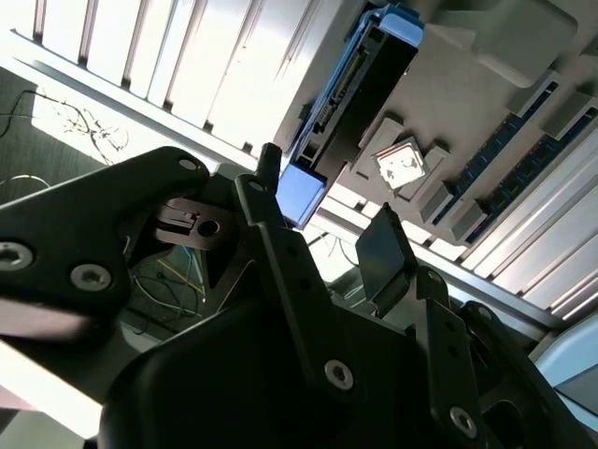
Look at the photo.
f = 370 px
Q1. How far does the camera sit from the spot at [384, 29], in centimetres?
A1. 13.7 centimetres

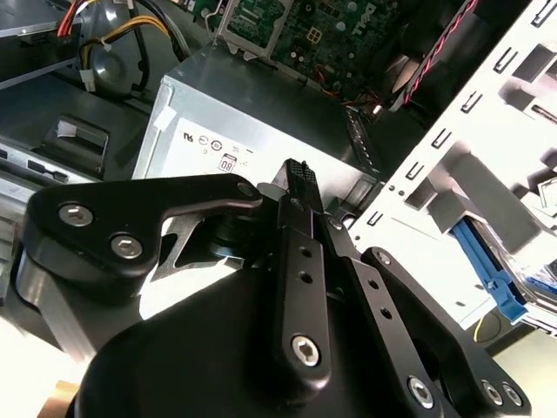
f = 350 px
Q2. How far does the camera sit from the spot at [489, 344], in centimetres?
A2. 183.4 centimetres

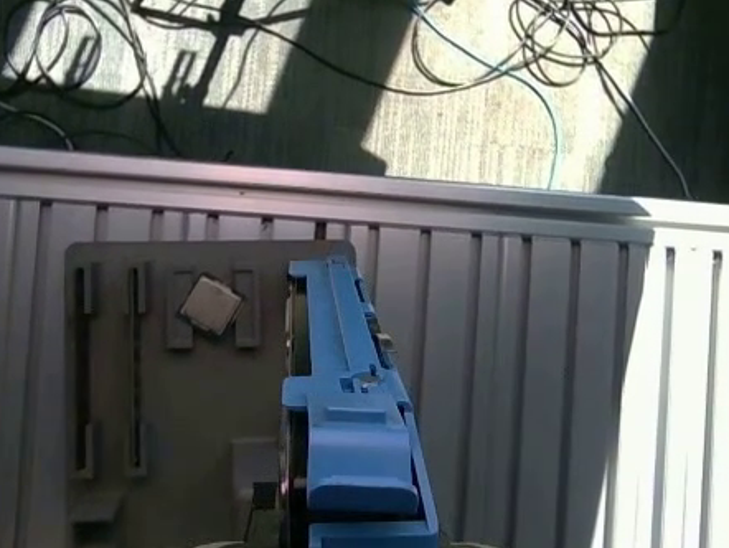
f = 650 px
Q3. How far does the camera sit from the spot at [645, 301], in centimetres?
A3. 53.0 centimetres

